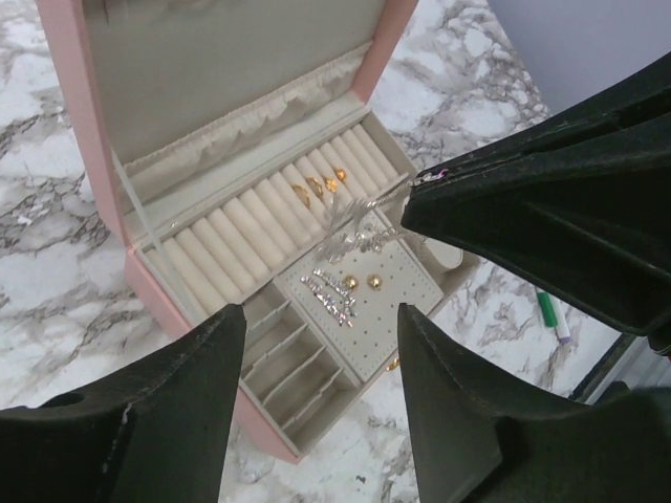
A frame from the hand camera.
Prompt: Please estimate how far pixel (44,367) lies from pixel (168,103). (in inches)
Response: roughly 8.1 in

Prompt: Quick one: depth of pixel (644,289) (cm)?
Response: The camera is 13.1 cm from pixel (644,289).

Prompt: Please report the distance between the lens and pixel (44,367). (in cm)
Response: Approximately 30.6 cm.

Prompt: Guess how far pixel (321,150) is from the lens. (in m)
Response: The depth is 0.371 m.

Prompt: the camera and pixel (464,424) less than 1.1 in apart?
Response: No

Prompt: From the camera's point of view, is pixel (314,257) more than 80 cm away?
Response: No

